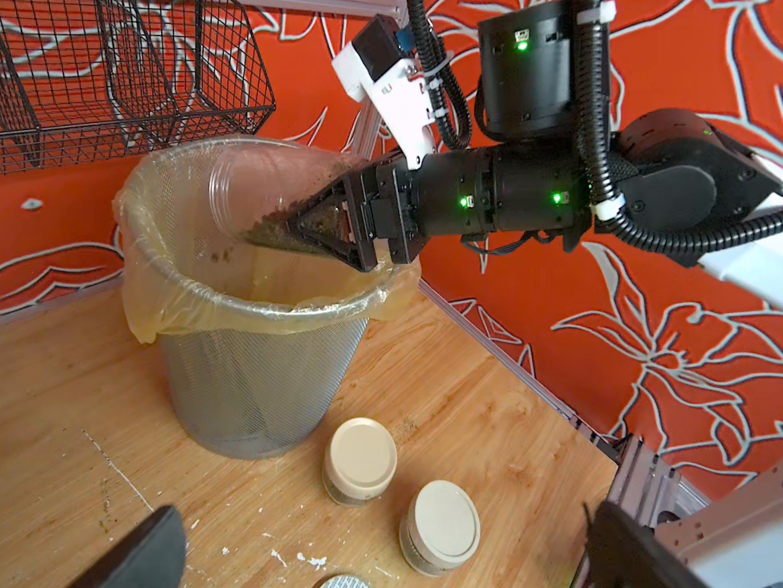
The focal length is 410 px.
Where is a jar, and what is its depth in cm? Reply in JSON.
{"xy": [439, 523], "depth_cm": 45.0}
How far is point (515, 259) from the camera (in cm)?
78.2
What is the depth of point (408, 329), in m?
0.75
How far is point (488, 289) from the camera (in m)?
0.84
